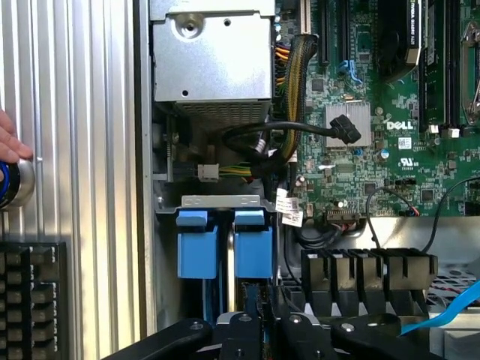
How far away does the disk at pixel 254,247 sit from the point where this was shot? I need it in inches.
6.6
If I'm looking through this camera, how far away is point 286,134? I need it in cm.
22.9
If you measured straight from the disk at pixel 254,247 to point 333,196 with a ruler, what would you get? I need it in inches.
6.4
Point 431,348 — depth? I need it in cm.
22.1
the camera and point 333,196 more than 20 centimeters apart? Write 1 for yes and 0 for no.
1
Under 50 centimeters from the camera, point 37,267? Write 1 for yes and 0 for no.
1
